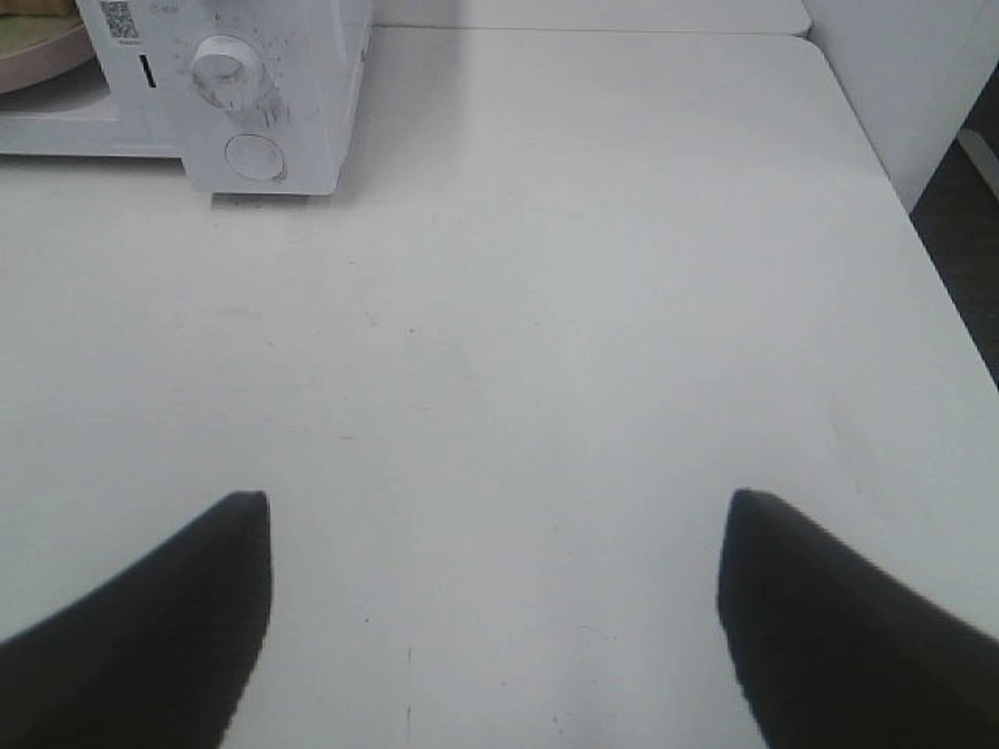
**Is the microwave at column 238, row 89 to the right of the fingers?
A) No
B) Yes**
A)

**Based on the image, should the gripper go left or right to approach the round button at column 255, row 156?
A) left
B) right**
A)

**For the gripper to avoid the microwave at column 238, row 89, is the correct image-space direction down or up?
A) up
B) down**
B)

